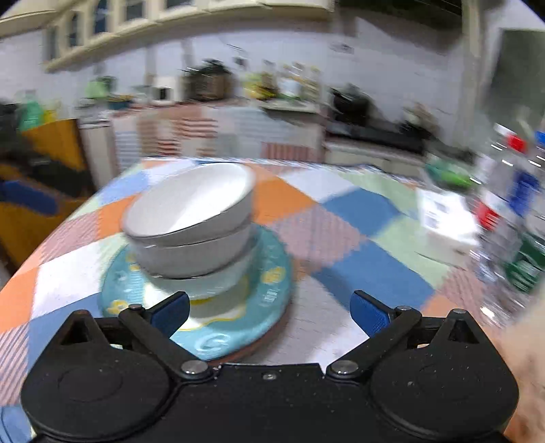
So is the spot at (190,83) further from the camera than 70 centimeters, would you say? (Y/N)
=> Y
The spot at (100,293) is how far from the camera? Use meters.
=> 0.211 meters or so.
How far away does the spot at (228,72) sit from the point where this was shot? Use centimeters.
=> Around 136.6 centimeters.
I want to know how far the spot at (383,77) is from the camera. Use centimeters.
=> 127.6 centimeters, roughly.
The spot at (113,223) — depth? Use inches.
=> 15.6 inches or so.
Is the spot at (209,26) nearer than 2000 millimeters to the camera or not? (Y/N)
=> Y
